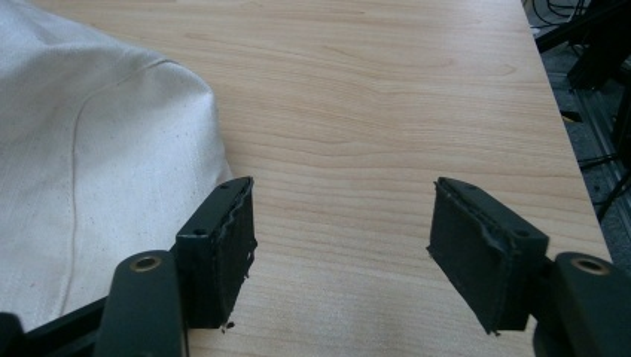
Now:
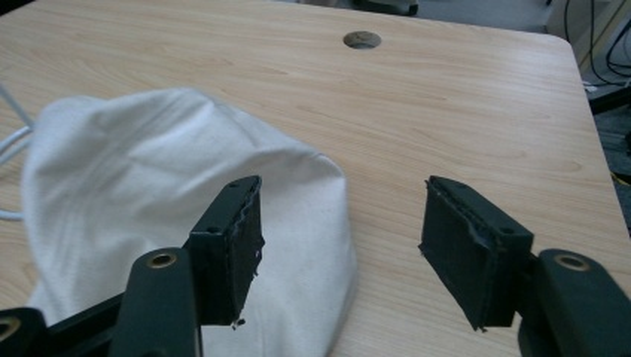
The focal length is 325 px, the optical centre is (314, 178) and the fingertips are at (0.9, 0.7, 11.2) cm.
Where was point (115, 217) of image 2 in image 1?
out of view
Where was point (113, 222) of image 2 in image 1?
out of view
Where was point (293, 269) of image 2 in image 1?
[135, 216]
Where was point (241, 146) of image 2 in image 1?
[17, 40]
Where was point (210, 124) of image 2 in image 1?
out of view
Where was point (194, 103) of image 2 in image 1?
out of view
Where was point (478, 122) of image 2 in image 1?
[401, 33]
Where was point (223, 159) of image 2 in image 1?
out of view
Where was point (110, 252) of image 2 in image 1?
out of view
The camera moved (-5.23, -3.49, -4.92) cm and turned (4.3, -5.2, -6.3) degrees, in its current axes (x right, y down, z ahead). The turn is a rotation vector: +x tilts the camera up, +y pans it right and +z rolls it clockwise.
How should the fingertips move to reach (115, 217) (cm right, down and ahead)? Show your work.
Match in image 1: out of view, so can't triangulate
Estimated depth ≈ 17.0 cm
Right of the camera ≈ -10.6 cm
Down from the camera ≈ 2.1 cm
From the fingertips = (right, down, depth) - fingertips = (-10.6, 2.1, 17.0) - (0.9, 0.7, 11.2) = (-11.5, 1.4, 5.8) cm
Is that point where the fingertips would close? no
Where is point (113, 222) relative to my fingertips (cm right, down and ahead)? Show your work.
Match in image 1: out of view, so can't triangulate
Estimated depth ≈ 17.0 cm
Right of the camera = (x - centre x) · depth / focal length = (113 - 314) · 17.0 / 325 = -10.5 cm
Down from the camera = (y - centre y) · depth / focal length = (222 - 178) · 17.0 / 325 = 2.3 cm
From the fingertips = (right, down, depth) - fingertips = (-10.5, 2.3, 17.0) - (0.9, 0.7, 11.2) = (-11.4, 1.6, 5.8) cm
Is that point where the fingertips would close? no
